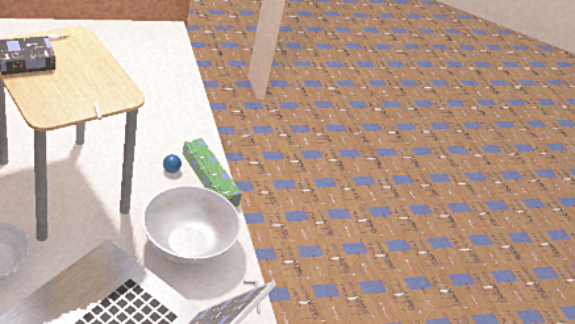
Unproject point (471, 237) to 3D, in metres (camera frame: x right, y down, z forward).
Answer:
(0.693, 0.283, 2.733)

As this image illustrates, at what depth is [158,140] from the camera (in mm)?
1494

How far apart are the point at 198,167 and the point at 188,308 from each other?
343 mm

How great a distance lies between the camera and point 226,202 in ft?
4.29

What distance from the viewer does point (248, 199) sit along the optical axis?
2638mm

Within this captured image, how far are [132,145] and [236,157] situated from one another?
161.0 cm

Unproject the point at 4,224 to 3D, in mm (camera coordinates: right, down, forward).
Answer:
(-504, 113, 1191)

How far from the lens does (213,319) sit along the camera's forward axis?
3.411 ft

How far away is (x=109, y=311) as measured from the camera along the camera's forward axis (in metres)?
1.13

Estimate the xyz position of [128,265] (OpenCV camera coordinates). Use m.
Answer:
(-0.281, 0.182, 1.206)

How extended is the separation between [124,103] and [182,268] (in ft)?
1.06

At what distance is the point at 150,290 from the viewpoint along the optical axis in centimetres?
117.7

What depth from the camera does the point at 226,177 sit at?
139.5 centimetres

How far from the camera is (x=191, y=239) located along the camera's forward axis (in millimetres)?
1293

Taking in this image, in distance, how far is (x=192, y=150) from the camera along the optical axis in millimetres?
1435
